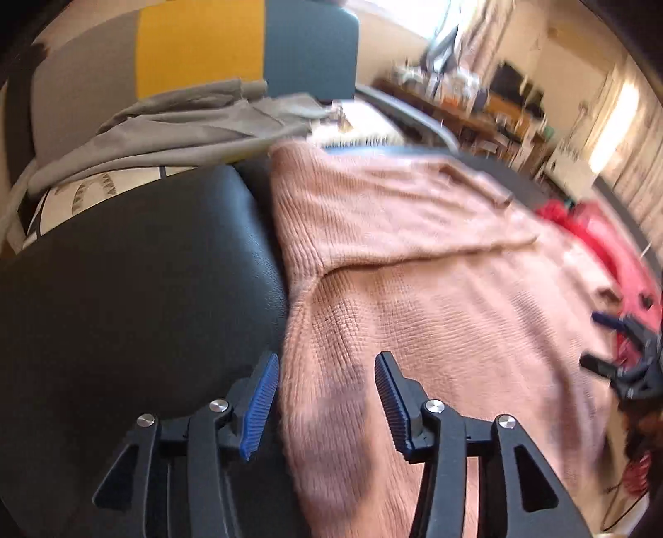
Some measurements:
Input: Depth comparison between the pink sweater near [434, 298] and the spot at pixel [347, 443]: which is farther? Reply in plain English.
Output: The pink sweater near [434, 298] sits farther back.
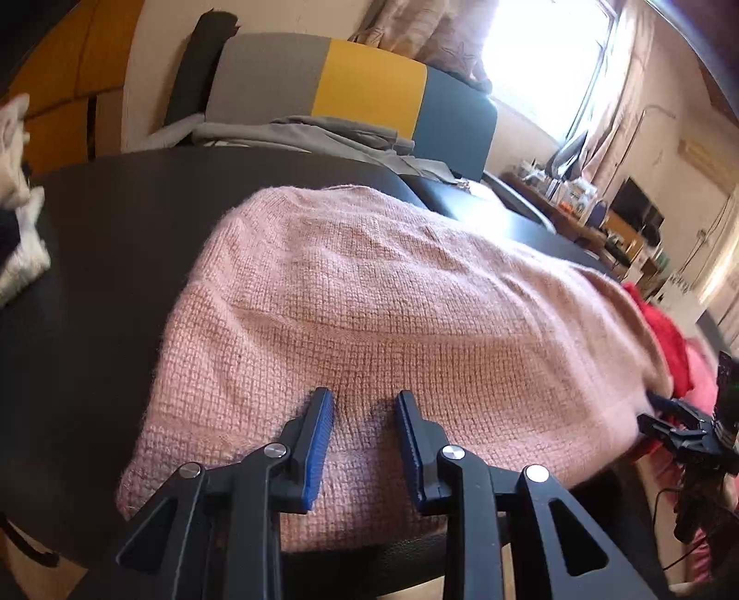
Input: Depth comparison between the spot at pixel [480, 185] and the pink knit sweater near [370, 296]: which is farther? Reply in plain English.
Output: The spot at pixel [480, 185] sits farther back.
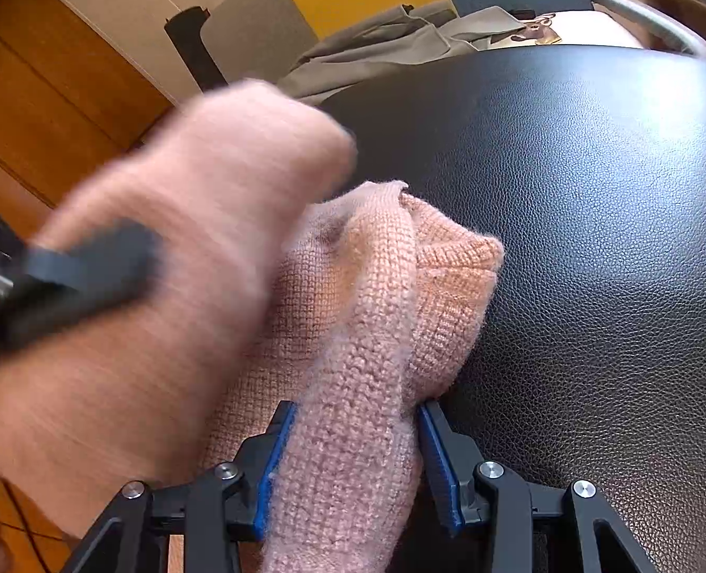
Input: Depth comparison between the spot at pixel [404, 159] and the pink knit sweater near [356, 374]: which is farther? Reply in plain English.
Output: The spot at pixel [404, 159] sits farther back.
